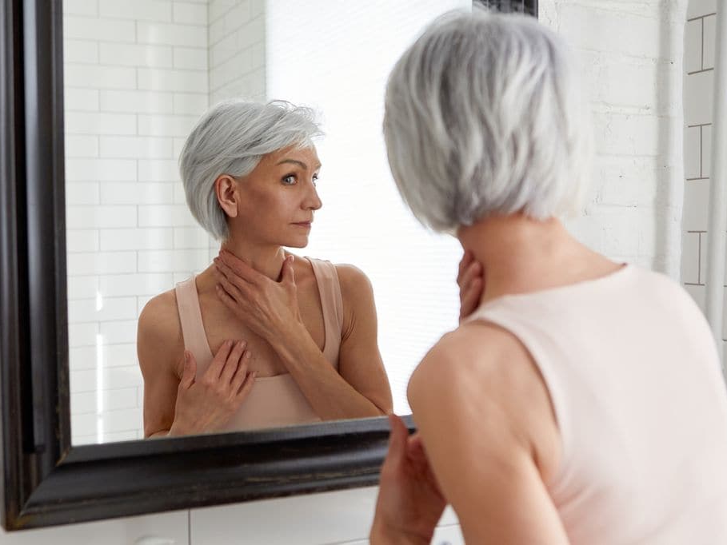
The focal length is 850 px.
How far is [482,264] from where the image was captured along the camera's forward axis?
29.7 inches

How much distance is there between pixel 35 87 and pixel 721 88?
1.25 meters

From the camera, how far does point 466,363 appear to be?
0.66 m

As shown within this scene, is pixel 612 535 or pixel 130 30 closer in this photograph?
pixel 612 535

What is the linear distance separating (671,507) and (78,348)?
0.66 m

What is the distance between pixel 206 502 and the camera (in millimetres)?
1024

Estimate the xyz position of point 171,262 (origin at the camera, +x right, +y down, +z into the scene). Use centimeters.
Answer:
(-24, -1, 103)

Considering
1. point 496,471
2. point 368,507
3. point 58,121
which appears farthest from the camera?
point 368,507

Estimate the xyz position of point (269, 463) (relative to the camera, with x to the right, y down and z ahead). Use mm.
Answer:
(-118, 241, 1067)

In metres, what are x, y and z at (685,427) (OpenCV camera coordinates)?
(0.27, 0.13, 0.70)

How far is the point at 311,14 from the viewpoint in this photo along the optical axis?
1146mm

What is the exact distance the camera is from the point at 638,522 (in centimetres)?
68

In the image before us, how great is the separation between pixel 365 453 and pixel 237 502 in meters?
0.19

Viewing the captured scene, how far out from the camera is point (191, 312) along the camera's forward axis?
106 centimetres

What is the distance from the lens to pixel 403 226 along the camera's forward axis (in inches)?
47.7

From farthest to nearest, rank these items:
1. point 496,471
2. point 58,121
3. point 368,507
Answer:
point 368,507 > point 58,121 > point 496,471

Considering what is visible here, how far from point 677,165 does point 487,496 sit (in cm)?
103

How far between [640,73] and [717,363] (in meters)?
0.85

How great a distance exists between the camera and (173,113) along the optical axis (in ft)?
3.35

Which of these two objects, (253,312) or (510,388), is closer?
(510,388)

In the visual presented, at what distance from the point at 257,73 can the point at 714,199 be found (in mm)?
984

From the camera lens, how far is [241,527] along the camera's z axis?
1109 millimetres
